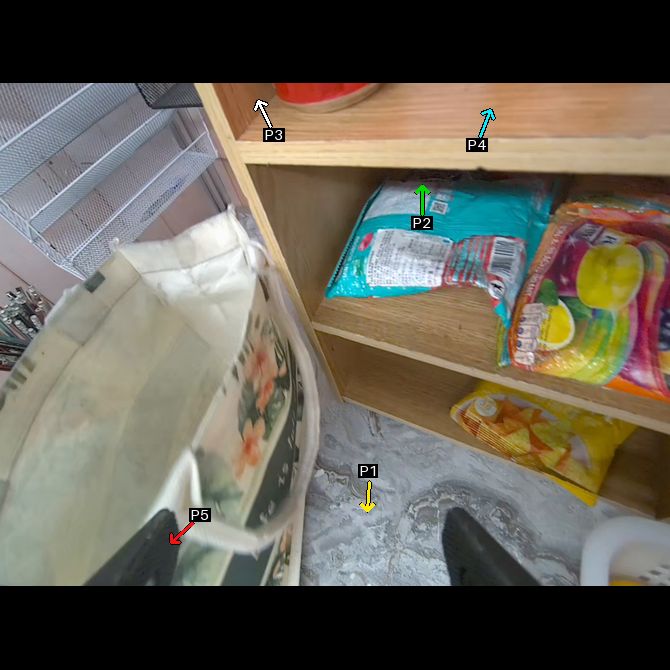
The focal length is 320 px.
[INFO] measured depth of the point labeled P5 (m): 0.09
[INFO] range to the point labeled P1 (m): 0.36
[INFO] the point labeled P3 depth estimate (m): 0.18
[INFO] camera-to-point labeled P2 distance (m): 0.29
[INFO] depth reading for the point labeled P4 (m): 0.13
